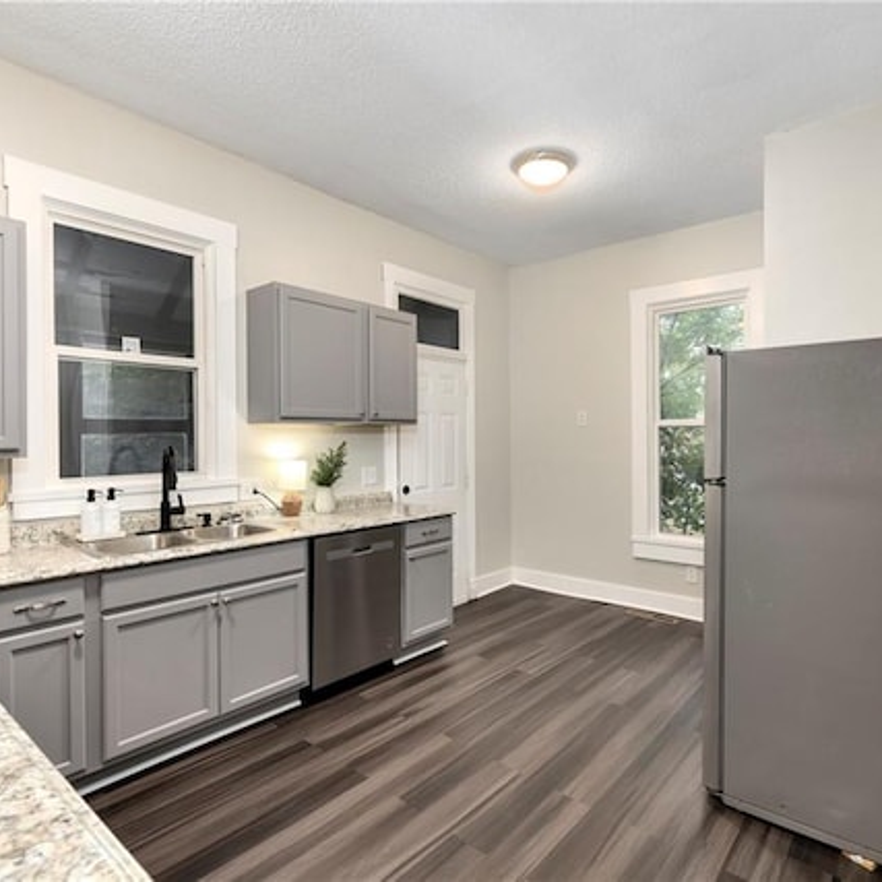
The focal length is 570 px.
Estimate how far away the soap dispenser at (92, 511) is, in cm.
252.6
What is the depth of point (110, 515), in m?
2.580
